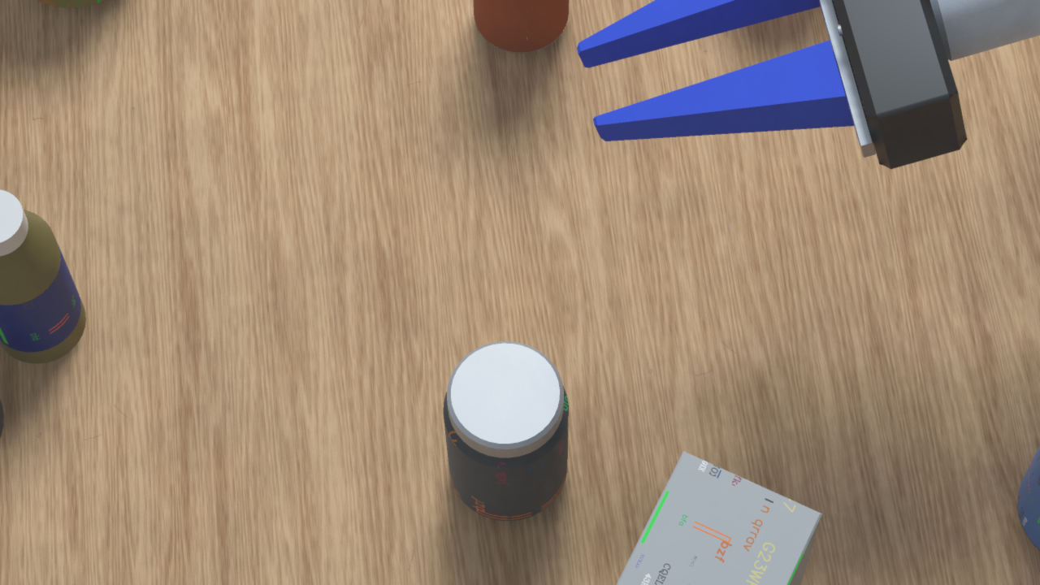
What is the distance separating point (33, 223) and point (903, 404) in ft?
1.48

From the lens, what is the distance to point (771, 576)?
88.3cm

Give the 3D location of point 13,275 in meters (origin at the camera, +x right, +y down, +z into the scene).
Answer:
(-0.247, -0.009, 1.155)

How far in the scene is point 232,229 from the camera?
1271 mm

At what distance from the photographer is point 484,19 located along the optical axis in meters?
1.30

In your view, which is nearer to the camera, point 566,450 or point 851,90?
point 851,90

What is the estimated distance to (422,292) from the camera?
125.3 cm

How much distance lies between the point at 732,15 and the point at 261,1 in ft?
1.20

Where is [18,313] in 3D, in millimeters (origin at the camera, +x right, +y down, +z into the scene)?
(-251, 10, 1182)

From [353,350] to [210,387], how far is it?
3.00 inches

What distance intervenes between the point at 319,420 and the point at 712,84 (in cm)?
30.7

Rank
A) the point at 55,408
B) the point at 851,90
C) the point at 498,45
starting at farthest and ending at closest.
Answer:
the point at 498,45, the point at 55,408, the point at 851,90

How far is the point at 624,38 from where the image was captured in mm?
1063

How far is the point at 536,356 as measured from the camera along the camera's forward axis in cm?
112.8

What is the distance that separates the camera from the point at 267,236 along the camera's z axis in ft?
4.16

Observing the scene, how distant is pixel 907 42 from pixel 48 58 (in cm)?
53.0

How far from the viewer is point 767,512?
2.934ft

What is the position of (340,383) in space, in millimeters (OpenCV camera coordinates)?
(-94, 47, 1231)

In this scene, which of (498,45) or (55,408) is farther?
(498,45)

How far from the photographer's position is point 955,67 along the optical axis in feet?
4.29

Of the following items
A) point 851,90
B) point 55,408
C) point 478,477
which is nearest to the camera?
point 851,90

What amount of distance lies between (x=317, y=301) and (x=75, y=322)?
4.98 inches
